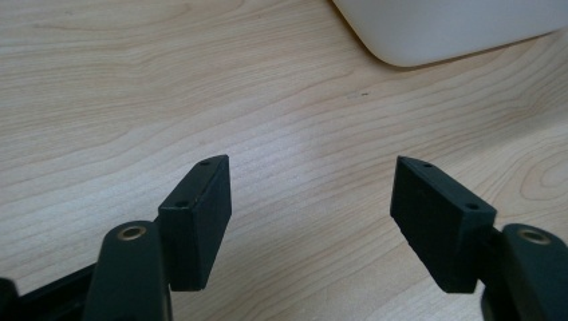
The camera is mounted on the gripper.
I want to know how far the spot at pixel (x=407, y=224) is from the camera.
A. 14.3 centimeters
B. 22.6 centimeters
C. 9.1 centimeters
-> C
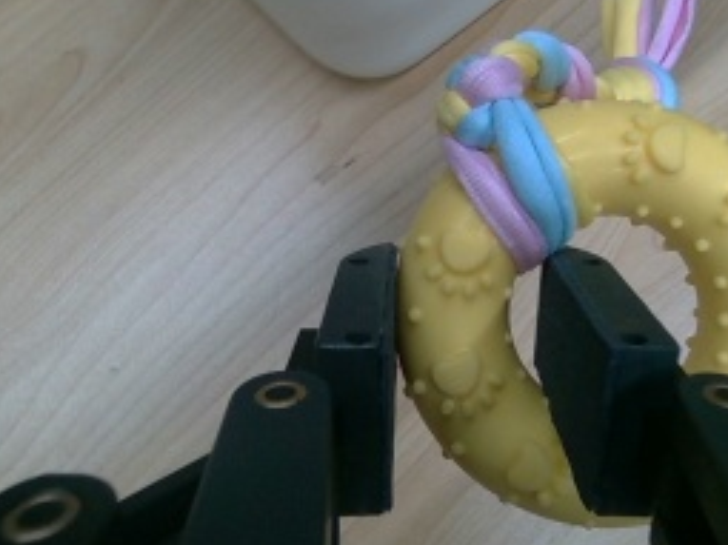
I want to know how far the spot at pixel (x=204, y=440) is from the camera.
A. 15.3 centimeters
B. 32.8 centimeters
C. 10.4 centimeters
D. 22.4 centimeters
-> D
